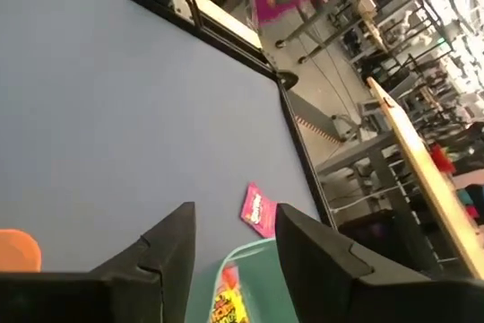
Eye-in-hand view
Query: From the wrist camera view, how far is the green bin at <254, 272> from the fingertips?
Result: About 27.6 cm from the green bin at <254, 272>.
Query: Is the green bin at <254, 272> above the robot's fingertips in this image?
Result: No.
